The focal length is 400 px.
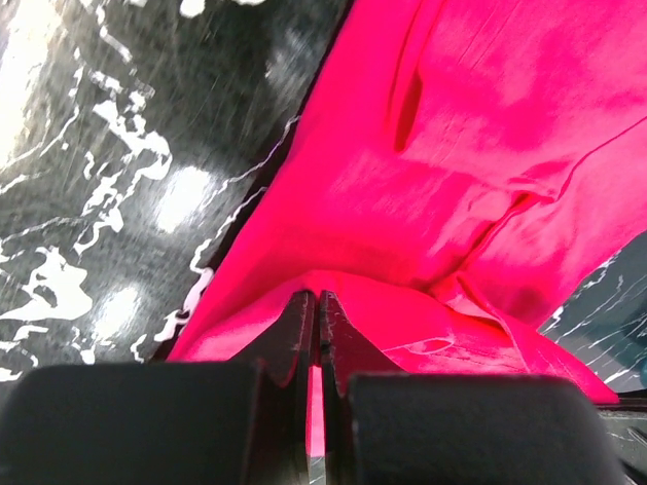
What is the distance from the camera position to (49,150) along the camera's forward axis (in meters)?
0.13

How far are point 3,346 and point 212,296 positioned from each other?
0.10 m

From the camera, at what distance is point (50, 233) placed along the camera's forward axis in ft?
0.50

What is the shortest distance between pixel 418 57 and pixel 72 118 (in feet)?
0.39

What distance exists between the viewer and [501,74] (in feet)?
0.49

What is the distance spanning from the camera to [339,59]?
0.453 ft

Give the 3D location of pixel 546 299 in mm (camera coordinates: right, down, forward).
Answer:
(142, 36, 254)

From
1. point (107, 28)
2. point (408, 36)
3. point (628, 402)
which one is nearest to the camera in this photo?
point (107, 28)

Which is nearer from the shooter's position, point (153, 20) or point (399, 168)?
point (153, 20)

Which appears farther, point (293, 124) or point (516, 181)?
point (516, 181)

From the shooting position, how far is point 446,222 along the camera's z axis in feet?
0.63

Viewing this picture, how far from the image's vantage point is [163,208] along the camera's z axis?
157 mm

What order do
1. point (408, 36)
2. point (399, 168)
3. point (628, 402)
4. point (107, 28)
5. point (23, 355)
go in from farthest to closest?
point (628, 402), point (23, 355), point (399, 168), point (408, 36), point (107, 28)

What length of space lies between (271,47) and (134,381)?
125mm

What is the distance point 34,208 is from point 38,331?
67mm

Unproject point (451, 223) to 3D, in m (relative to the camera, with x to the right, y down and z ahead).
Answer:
(0.061, -0.009, 0.193)

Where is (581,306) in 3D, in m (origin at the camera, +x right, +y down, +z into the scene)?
(0.192, 0.048, 0.295)

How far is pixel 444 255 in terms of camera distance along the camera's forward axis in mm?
208

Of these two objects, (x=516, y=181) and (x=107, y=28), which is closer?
(x=107, y=28)

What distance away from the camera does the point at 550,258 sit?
23.0 centimetres

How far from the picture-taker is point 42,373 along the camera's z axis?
0.03m

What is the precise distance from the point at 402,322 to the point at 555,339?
0.660 feet
